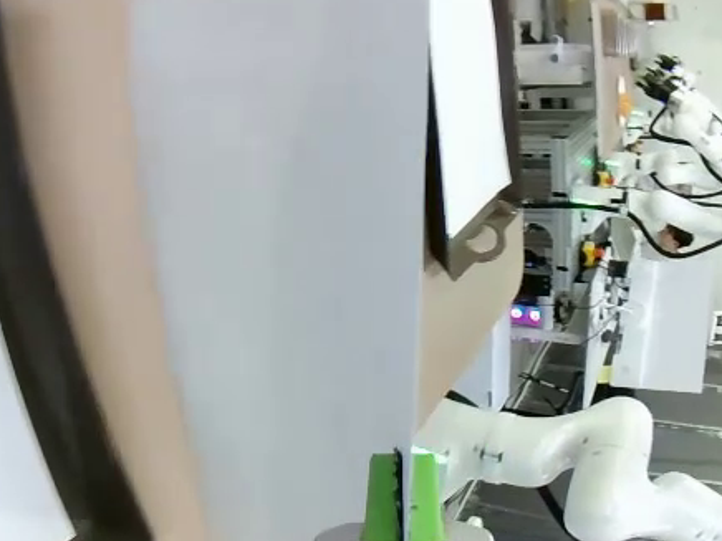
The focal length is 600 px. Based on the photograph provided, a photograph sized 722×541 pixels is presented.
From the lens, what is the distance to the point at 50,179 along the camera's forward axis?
25.5 cm

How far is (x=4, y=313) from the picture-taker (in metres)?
0.23

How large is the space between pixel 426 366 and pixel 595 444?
356 millimetres

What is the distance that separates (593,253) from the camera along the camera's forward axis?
93.53 inches

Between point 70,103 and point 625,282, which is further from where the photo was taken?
point 625,282

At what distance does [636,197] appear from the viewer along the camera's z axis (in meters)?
2.25

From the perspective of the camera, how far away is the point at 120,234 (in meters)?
0.30

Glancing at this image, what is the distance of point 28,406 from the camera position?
245 millimetres

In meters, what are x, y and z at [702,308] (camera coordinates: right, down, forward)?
(1.355, 0.138, 2.108)

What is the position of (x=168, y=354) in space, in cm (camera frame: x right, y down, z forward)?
(-11.2, 4.8, 33.2)

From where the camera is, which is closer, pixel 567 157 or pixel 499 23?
pixel 499 23

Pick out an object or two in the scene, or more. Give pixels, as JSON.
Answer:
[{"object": "held sheet", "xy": [288, 227]}]

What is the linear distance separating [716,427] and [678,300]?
337.0cm

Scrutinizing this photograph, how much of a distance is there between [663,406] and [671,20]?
3390mm

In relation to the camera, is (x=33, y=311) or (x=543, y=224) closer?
(x=33, y=311)

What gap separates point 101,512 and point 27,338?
105 millimetres

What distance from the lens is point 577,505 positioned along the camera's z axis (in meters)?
0.78

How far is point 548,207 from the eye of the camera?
218.0 centimetres
